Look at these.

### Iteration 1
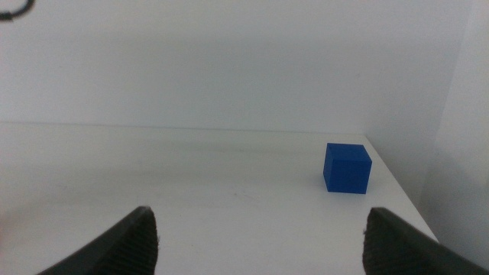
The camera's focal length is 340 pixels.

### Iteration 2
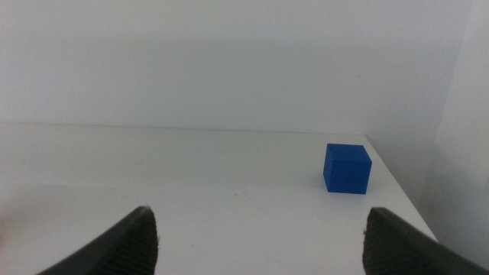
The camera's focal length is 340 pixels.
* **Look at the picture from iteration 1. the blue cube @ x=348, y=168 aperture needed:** 6.2 cm
